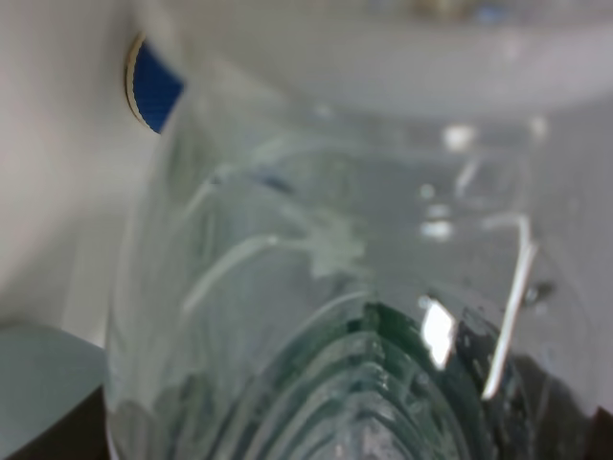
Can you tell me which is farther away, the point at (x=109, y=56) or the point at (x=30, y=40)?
The point at (x=109, y=56).
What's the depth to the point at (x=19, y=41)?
21.5 centimetres.
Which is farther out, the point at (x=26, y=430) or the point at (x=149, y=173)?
The point at (x=149, y=173).
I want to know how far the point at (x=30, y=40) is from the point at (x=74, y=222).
8.5 centimetres.
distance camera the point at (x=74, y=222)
27.1 centimetres.
